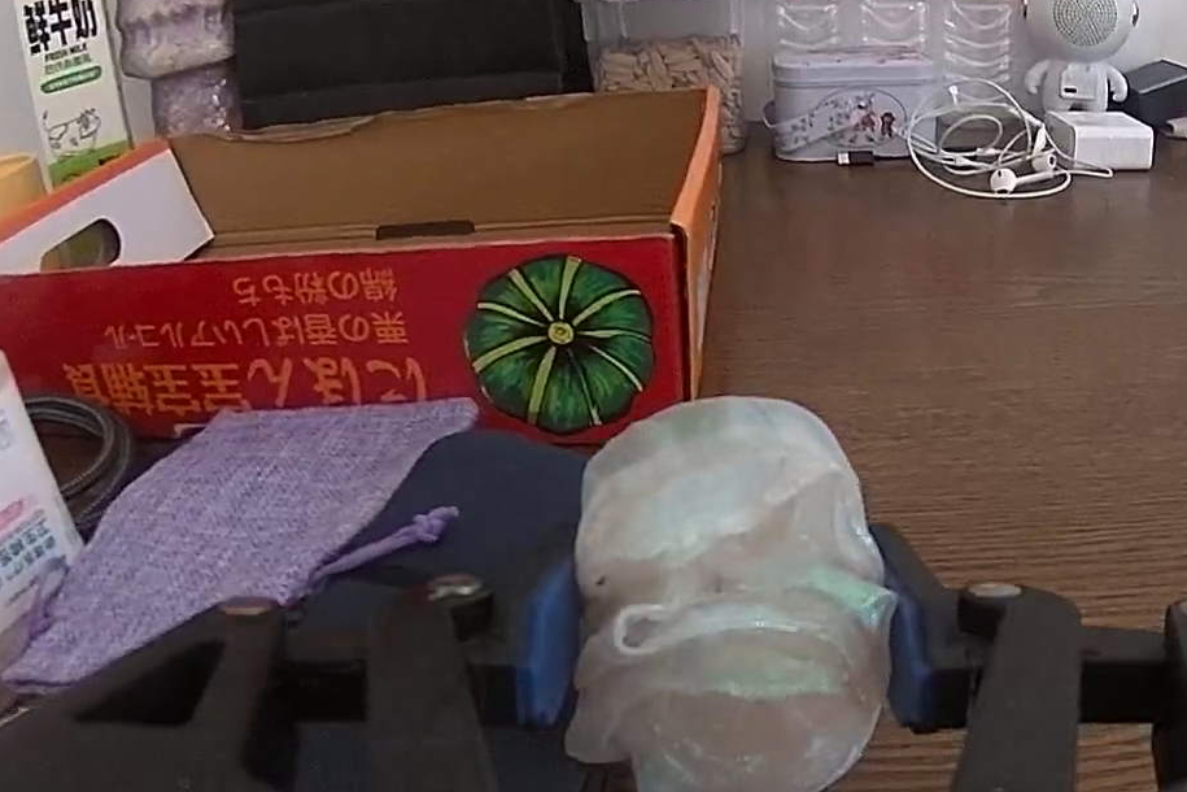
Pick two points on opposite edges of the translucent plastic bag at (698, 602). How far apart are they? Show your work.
Physical size ~ 3.6 cm
Endpoints: (584, 597), (890, 611)
Apparent size = sqrt((890 - 584)**2 + (611 - 597)**2) = 306 px
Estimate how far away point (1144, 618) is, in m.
0.22
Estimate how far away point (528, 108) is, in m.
0.48
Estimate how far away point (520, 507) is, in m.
0.21
